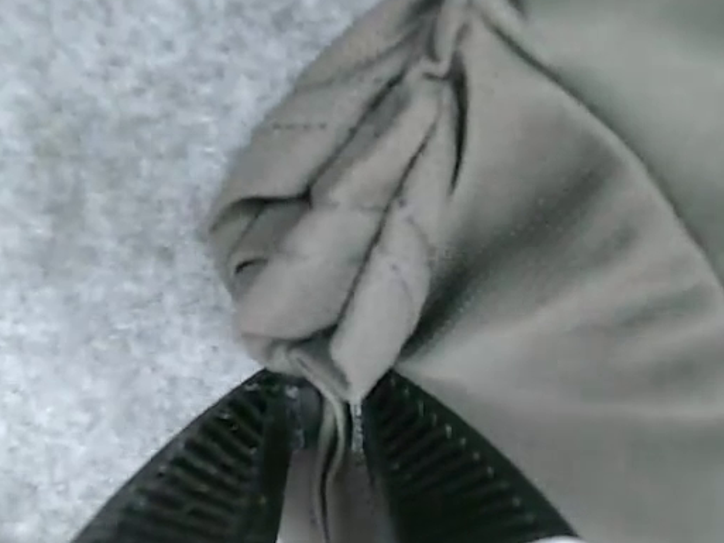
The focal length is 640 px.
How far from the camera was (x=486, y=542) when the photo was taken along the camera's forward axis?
0.08m

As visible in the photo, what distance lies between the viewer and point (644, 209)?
3.85 inches

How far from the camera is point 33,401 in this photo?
129mm

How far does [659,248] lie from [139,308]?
0.09 meters

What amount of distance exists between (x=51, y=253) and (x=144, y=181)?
0.02 metres

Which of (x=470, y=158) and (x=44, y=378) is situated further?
(x=44, y=378)

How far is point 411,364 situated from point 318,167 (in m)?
0.04

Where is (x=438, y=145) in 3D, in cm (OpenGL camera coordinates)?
(1.1, 1.8, -9.4)

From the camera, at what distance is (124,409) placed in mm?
129

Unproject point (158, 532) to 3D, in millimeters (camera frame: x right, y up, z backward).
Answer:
(-27, -34, -84)

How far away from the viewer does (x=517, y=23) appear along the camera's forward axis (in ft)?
0.29

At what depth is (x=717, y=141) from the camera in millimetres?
93

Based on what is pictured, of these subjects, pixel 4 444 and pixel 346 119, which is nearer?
pixel 346 119

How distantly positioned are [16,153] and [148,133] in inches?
0.89

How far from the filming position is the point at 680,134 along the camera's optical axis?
0.09m

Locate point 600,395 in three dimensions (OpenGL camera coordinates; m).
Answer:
(0.043, -0.023, -0.116)

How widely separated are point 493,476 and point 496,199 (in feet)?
0.14

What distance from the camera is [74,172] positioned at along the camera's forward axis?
10.5 cm

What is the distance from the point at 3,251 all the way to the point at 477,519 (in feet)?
0.30

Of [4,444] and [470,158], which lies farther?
[4,444]

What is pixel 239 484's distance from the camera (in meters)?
0.10
